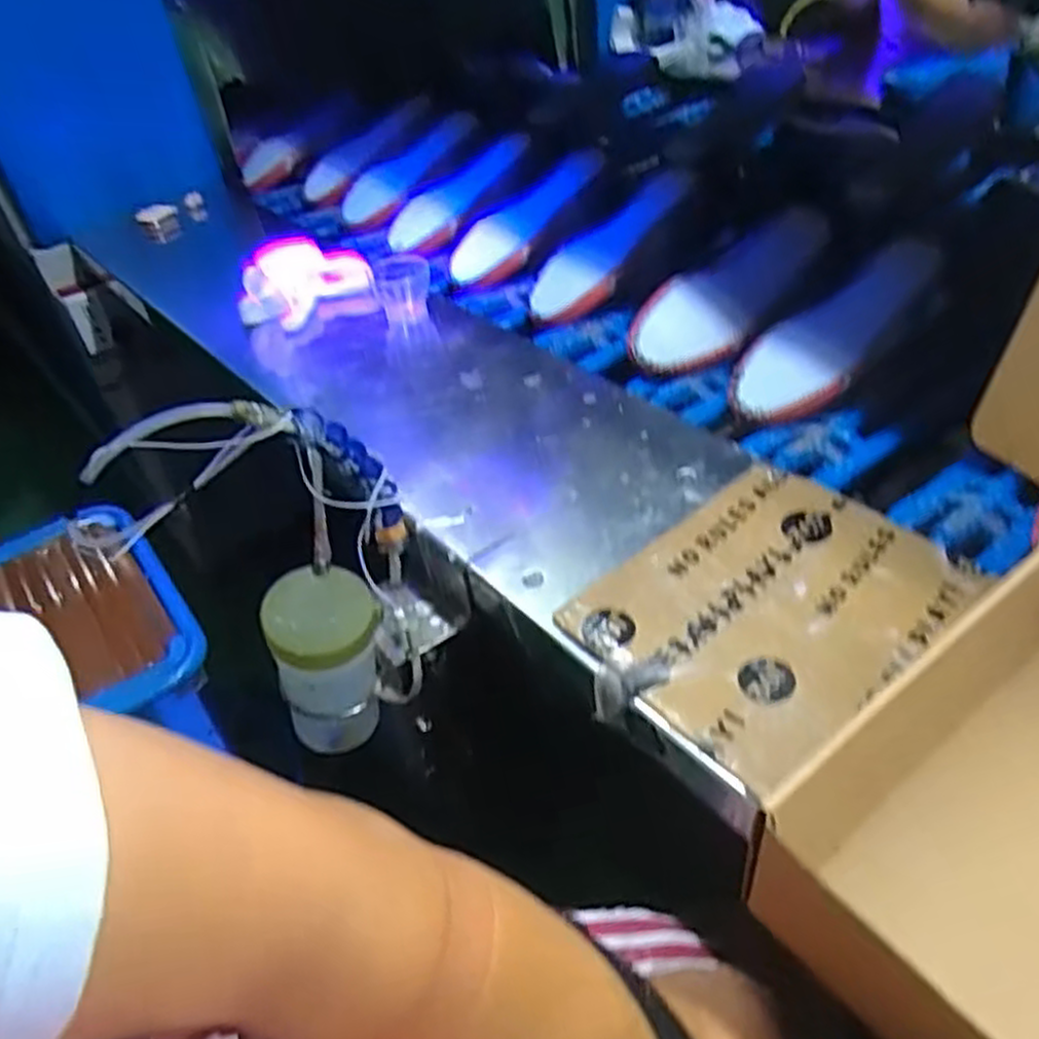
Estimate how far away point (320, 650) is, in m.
0.545
